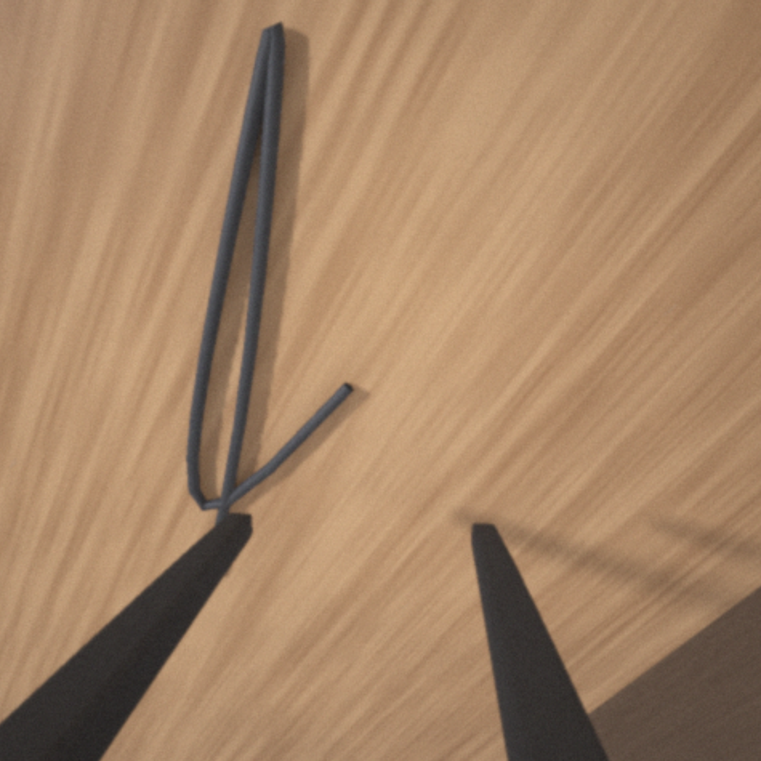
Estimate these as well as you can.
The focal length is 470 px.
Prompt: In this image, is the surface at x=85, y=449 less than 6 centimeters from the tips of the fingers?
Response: No.

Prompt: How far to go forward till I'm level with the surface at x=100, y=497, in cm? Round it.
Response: 4 centimeters.

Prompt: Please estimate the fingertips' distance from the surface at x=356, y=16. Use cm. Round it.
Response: 13 centimeters.

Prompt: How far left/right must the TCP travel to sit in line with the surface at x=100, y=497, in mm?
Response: Left: 105 millimeters.

